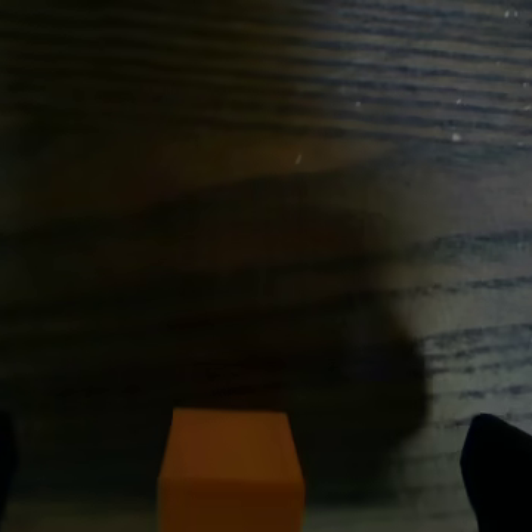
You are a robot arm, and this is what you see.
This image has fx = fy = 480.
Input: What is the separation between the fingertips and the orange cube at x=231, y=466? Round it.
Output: The gap is 1 cm.
